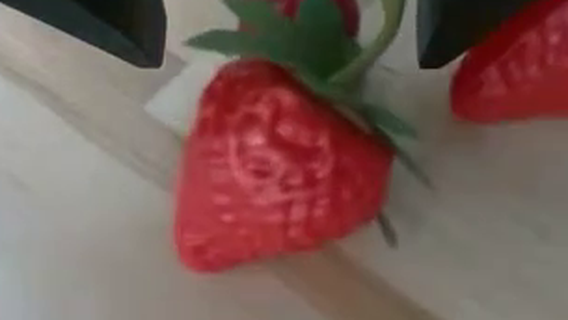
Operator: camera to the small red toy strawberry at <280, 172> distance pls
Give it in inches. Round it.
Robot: Close to 3 inches.
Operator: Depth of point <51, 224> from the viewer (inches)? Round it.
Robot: It's about 4 inches away.
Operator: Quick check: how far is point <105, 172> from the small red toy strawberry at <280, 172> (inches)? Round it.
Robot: Best guess: 2 inches.
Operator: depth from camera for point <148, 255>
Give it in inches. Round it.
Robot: 4 inches.
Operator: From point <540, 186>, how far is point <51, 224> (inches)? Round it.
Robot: Roughly 3 inches.
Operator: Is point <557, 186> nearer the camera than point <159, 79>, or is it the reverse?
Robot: Going with point <557, 186>.
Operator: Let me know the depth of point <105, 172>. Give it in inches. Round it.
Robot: That's 5 inches.
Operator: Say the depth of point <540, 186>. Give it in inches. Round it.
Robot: I'd say 4 inches.
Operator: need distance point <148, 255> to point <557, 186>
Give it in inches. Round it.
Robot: 3 inches or so.
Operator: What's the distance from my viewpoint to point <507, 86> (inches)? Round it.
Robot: Around 4 inches.
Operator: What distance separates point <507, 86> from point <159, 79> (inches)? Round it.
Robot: I'd say 3 inches.
